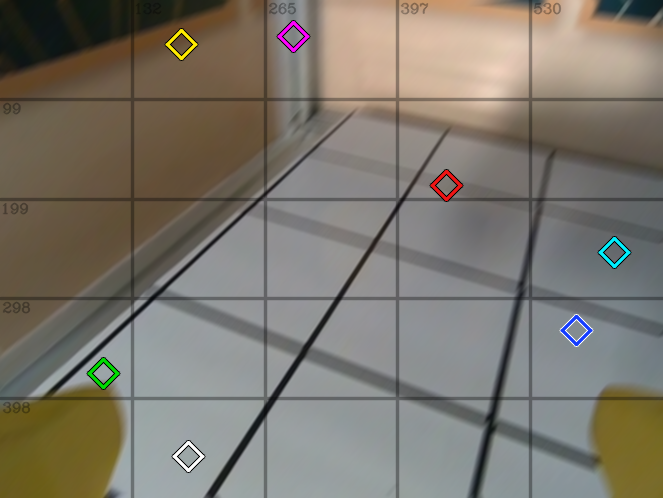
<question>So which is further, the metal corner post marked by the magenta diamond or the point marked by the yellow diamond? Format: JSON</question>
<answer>{"result": "metal corner post marked by the magenta diamond"}</answer>
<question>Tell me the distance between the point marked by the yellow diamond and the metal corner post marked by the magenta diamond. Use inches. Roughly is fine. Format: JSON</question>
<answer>{"result_in": 6}</answer>
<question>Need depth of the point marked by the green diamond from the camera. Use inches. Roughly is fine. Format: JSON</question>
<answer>{"result_in": 10}</answer>
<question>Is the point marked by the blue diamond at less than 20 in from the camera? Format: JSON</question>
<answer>{"result": true}</answer>
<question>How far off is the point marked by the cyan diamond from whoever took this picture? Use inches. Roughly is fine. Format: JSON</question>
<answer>{"result_in": 13}</answer>
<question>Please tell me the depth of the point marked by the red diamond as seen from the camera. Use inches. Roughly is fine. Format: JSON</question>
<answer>{"result_in": 15}</answer>
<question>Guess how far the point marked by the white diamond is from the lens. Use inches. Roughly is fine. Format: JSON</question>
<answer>{"result_in": 8}</answer>
